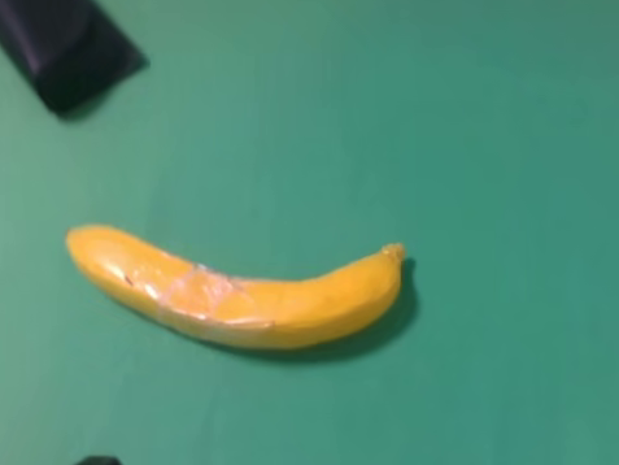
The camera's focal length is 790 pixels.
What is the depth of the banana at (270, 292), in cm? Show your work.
Actual size ≈ 16.2 cm
Edges: (92, 281), (394, 301)
Size in pixels = √((394 - 92)² + (301 - 281)²) = 303 px
Depth = focal length × actual size / size in pixels = 790 × 16.2 / 303 = 42.2 cm
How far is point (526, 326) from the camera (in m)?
0.423
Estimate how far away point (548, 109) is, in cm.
50.2
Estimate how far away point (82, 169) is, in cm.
48.0
